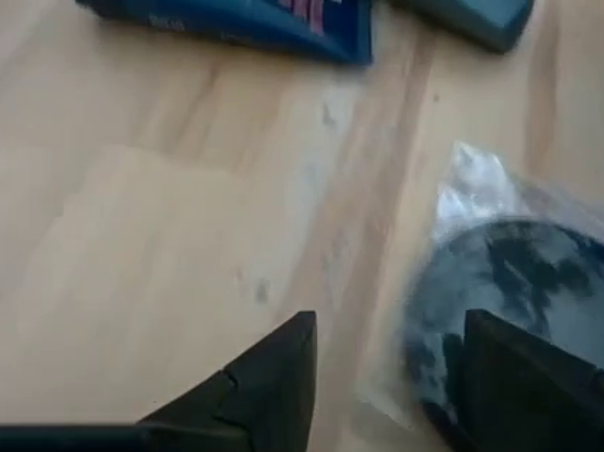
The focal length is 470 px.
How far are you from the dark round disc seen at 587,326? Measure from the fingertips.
6.0 centimeters
